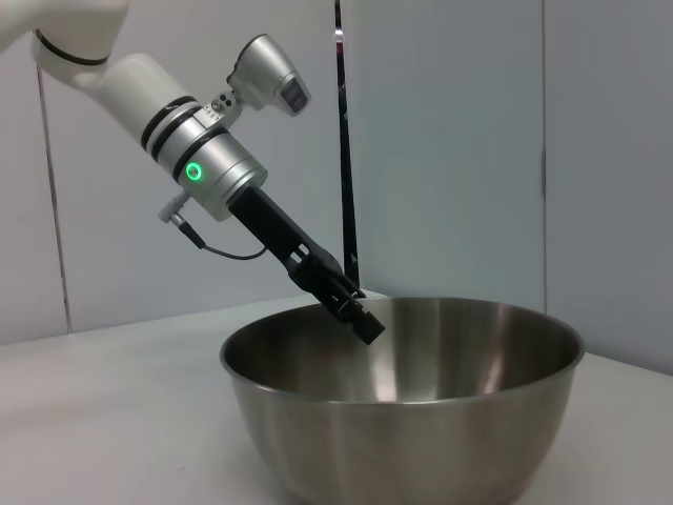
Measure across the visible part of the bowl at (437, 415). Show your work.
True size ≈ 17.8 cm
Edge pixels: (239, 401), (566, 401)
Size in pixels = 566 − 239 = 327 px
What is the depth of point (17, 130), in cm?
76.0
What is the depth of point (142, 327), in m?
0.83
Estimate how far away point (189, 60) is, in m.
0.85
